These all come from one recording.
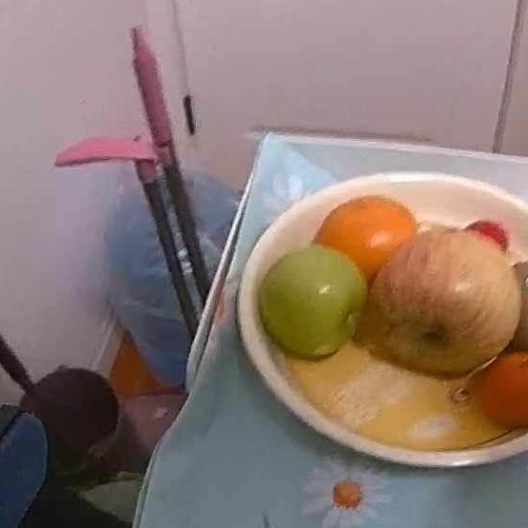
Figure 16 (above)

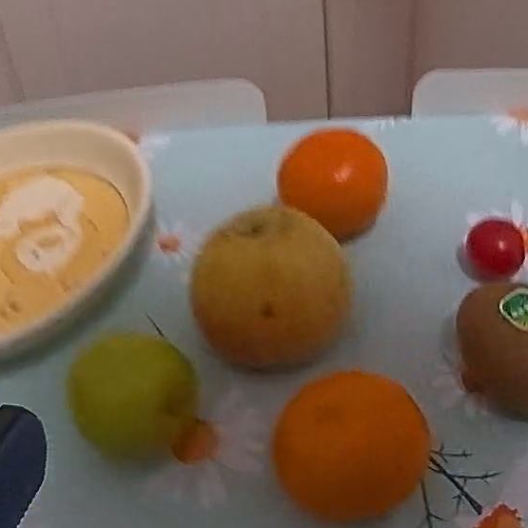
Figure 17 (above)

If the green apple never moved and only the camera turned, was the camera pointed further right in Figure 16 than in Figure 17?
no
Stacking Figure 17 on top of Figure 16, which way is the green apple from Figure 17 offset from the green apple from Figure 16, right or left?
left
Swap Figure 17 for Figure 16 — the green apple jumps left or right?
right
